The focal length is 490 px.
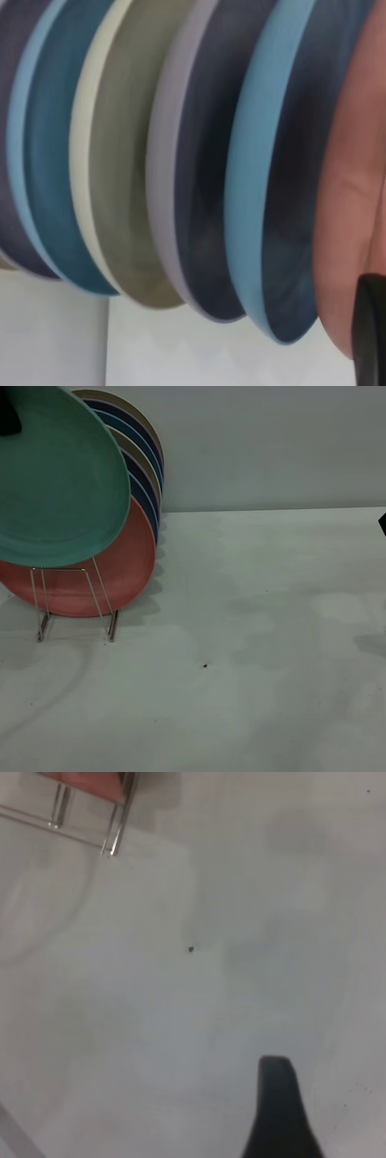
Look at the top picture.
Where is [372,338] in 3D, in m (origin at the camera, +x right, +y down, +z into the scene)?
(0.038, 0.030, 0.101)

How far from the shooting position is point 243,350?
16.20 inches

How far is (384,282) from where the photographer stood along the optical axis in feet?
0.388

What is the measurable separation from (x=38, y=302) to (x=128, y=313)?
0.091 metres

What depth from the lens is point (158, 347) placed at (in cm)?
45.2

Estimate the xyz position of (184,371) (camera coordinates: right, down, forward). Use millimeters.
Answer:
(-7, 160, 441)

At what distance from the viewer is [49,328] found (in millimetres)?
487

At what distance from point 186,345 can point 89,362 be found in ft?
0.388

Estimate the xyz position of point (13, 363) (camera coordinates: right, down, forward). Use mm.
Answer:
(-165, 158, 469)

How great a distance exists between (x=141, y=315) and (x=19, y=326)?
11.5 cm

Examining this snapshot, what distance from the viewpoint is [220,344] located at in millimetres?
421

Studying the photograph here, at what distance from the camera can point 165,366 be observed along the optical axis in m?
0.450

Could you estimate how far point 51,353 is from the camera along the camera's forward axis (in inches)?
19.29

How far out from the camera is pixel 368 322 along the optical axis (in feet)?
0.354

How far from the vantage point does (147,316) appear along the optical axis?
452 millimetres
